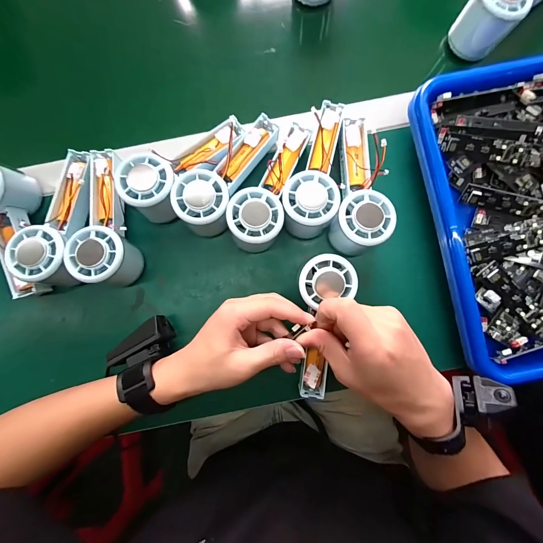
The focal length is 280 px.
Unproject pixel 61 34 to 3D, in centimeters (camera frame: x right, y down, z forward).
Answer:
(-72.4, -81.8, 97.2)

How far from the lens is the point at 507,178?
0.305 meters

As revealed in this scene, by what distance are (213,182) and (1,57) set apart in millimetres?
1099

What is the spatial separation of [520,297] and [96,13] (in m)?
1.530

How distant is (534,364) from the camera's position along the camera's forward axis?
0.289 metres

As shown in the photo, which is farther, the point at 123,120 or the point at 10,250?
the point at 123,120

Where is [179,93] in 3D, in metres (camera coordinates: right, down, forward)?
(-0.446, -0.863, 1.368)

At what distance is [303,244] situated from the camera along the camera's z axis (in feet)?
1.110

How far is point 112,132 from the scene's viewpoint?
130.8cm

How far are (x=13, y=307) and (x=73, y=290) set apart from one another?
130 millimetres

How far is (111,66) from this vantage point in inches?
45.99

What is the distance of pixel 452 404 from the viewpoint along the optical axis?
25.5 centimetres

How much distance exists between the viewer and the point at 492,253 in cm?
30.0

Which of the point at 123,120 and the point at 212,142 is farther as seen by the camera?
the point at 123,120

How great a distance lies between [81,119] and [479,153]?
55.72 inches

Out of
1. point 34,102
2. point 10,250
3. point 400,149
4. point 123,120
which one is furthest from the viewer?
point 123,120

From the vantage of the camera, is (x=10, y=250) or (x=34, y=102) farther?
(x=34, y=102)

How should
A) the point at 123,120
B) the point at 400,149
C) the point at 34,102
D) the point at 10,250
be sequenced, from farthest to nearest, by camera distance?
1. the point at 123,120
2. the point at 34,102
3. the point at 400,149
4. the point at 10,250

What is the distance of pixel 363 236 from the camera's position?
28.1 centimetres

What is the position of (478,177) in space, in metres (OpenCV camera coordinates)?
(0.230, -0.105, 0.314)

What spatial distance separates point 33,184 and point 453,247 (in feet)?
1.566

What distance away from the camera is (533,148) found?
28.8 centimetres

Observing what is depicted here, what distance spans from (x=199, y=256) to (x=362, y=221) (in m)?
0.192
